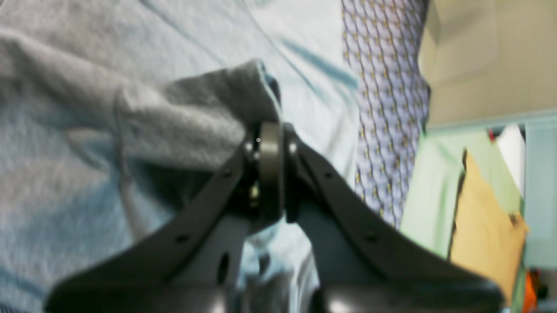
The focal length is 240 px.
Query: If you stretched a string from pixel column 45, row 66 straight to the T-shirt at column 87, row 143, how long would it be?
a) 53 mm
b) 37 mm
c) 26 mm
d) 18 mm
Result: a
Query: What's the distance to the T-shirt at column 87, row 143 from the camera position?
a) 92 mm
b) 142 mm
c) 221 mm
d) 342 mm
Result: b
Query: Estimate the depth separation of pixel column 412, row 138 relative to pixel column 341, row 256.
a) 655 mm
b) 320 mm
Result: b
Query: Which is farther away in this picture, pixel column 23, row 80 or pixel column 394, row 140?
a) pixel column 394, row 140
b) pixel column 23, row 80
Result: a
